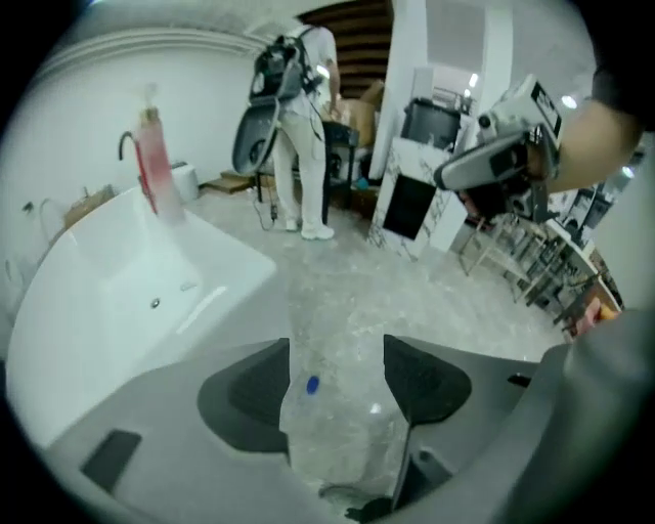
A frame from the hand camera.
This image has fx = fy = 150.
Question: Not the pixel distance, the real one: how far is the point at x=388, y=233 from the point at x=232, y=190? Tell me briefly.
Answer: Estimated: 218.0 cm.

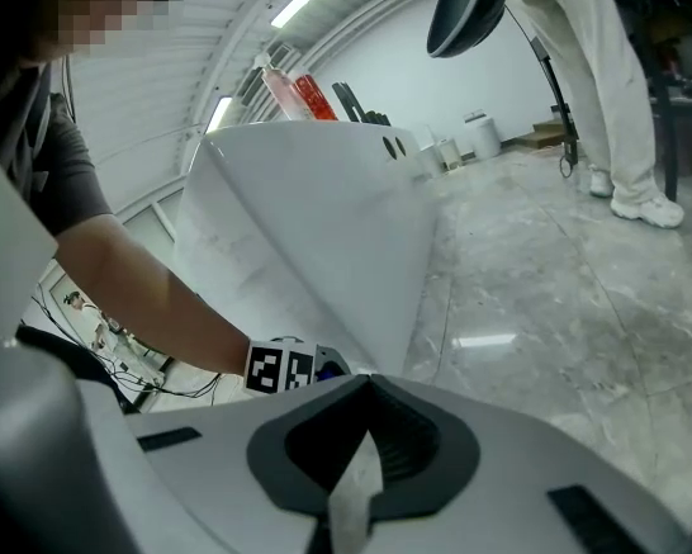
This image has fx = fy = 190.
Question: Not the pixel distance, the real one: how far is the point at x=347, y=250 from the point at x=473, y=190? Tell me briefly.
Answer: Estimated: 127.1 cm.

